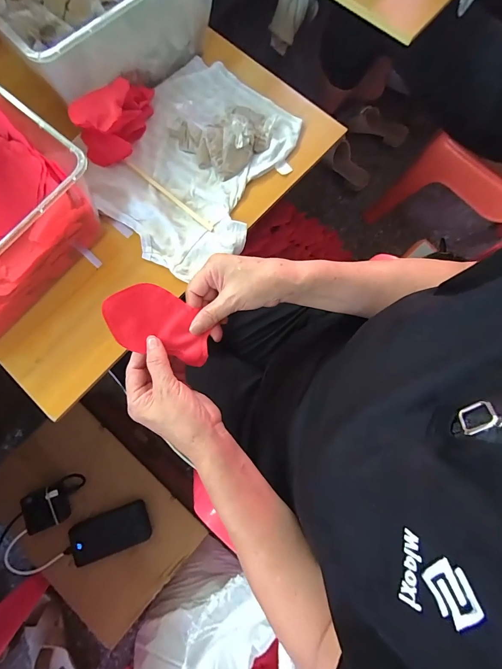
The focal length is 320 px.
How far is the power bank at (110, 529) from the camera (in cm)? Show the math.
Edges: (68, 549), (149, 517)
Real size ≈ 17.8 cm
Apparent size = √((149 − 68)² + (549 − 517)²) = 87 px
Distance = focal length × real size ÷ apparent size = 320 × 17.8 ÷ 87 = 65.5 cm
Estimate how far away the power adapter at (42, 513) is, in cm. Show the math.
Edges: (22, 517), (68, 498)
Real size ≈ 10.1 cm
Apparent size = √((68 − 22)² + (517 − 498)²) = 50 px
Distance = focal length × real size ÷ apparent size = 320 × 10.1 ÷ 50 = 64.6 cm
